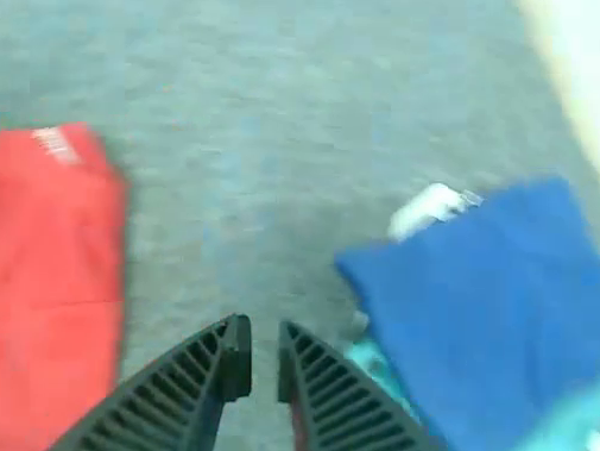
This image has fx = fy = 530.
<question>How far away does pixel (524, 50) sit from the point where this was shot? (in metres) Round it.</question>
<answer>0.52 m</answer>
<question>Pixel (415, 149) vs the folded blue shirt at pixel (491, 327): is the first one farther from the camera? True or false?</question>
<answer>true</answer>
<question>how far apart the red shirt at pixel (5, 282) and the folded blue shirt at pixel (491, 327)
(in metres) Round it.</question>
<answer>0.28 m</answer>
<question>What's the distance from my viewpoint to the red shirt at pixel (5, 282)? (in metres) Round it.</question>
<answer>0.29 m</answer>
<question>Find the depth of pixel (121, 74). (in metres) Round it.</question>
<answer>0.38 m</answer>
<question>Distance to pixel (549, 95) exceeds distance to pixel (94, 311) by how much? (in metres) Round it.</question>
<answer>0.21 m</answer>
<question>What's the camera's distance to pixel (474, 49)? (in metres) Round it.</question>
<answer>0.50 m</answer>
